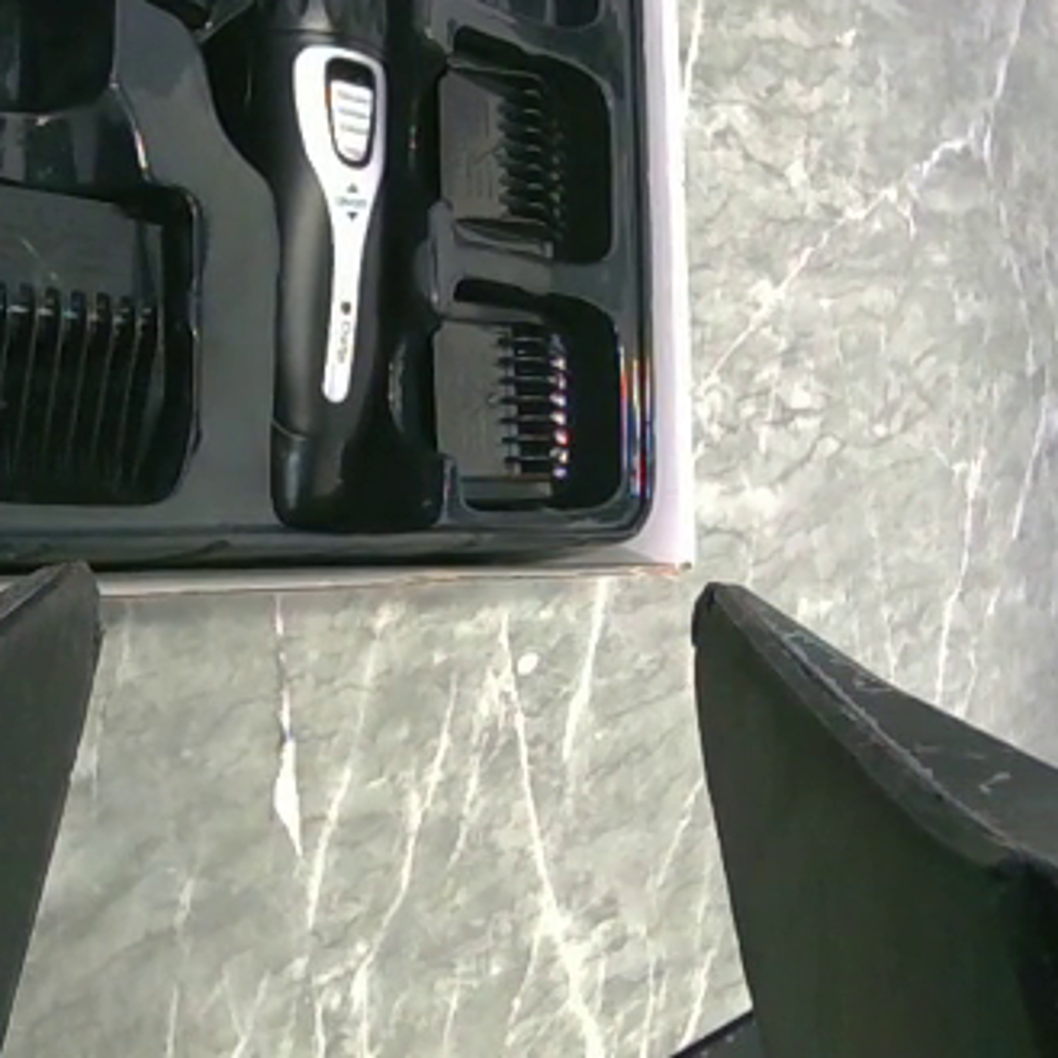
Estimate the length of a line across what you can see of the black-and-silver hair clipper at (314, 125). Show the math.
True size ≈ 2.9 cm
Edge pixels: (252, 125), (384, 125)
Size in pixels = 384 - 252 = 132 px
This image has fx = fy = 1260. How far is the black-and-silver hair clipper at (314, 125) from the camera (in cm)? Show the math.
Depth = focal length × true size / size in pixels = 1260 × 2.9 / 132 = 27.7 cm
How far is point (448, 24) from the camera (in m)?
0.29
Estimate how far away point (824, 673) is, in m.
0.11
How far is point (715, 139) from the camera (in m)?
0.45
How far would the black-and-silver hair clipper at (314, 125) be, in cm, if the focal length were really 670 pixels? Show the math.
Depth = focal length × true size / size in pixels = 670 × 2.9 / 132 = 14.7 cm
